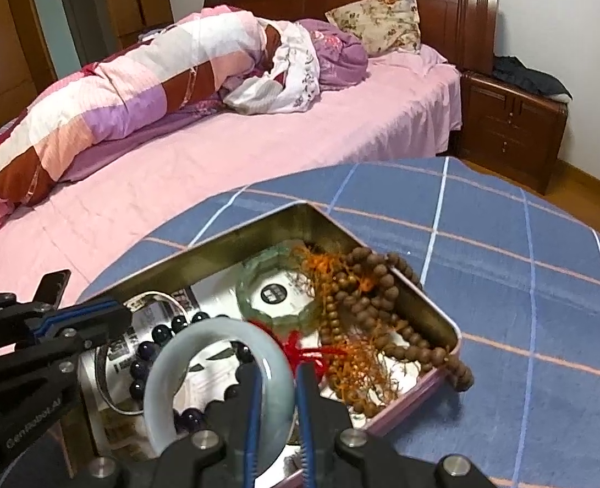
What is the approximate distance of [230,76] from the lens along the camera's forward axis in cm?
91.6

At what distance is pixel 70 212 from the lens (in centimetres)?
63.5

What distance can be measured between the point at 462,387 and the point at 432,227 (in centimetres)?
15.5

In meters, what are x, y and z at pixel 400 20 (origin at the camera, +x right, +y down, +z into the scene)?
(0.498, -1.097, 1.324)

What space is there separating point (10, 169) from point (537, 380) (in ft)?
3.415

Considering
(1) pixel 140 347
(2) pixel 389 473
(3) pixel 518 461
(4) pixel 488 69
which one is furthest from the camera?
(4) pixel 488 69

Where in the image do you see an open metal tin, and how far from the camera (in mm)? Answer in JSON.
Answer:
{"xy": [436, 317], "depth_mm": 163}

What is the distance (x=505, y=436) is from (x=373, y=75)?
1341 millimetres

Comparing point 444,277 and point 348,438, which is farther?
point 444,277

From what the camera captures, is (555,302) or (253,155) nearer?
(555,302)

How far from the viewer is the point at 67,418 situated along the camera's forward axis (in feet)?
0.429

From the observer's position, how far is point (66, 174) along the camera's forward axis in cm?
73.5

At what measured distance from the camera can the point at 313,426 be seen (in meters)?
0.082

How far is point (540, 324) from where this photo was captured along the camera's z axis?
7.72 inches

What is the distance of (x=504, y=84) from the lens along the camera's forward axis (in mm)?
1257

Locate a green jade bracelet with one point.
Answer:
(252, 303)

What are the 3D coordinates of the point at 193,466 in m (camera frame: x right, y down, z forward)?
(-0.023, 0.048, 0.059)

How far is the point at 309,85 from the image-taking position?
937 millimetres

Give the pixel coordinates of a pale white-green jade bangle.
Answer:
(197, 342)

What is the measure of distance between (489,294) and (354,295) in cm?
11.4
